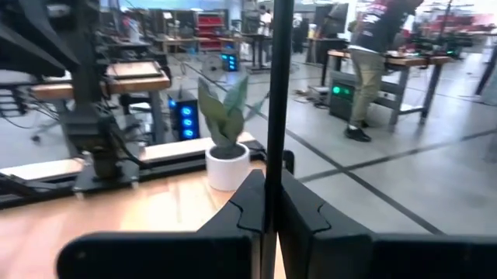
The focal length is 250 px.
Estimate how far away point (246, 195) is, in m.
0.078
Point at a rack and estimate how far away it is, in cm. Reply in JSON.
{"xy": [211, 22], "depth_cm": 535.9}
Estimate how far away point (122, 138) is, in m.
0.542
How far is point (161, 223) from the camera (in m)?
0.450
